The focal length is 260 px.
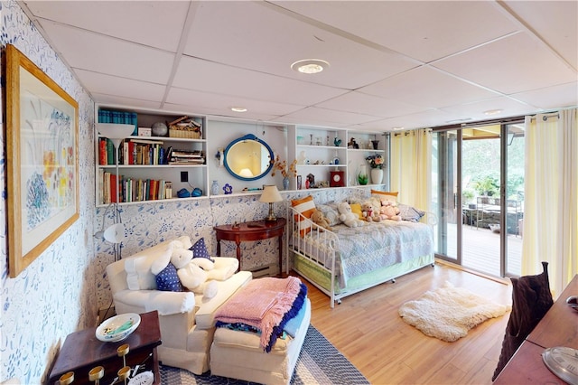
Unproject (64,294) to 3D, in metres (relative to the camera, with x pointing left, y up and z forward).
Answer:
(1.30, -0.59, 1.52)

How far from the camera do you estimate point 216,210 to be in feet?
10.9

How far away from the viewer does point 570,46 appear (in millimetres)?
1332

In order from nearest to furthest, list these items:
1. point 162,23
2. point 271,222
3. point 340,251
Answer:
point 162,23 → point 340,251 → point 271,222

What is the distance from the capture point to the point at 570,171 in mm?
2836

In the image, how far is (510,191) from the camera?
3.46 meters

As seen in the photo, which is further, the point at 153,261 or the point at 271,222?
the point at 271,222

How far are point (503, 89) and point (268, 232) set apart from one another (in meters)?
2.58

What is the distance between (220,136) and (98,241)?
5.81ft

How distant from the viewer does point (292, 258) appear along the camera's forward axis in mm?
3838

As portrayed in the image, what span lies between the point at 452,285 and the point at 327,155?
2529 millimetres

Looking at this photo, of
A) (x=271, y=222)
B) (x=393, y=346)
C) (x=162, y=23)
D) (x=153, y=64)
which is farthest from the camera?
(x=271, y=222)

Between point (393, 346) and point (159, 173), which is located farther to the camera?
point (159, 173)

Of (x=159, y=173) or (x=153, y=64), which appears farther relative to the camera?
(x=159, y=173)

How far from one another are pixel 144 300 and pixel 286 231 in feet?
6.92

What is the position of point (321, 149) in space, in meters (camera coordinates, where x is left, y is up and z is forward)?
(-0.55, 0.71, 4.35)

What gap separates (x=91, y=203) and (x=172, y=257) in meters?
0.91

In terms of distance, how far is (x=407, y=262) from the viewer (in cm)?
364

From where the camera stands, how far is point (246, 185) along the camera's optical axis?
365cm

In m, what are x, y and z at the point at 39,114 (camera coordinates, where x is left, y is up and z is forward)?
(1.02, 0.32, 1.07)

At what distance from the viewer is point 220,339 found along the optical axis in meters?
1.82

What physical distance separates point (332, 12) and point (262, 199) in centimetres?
245

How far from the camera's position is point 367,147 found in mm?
4871
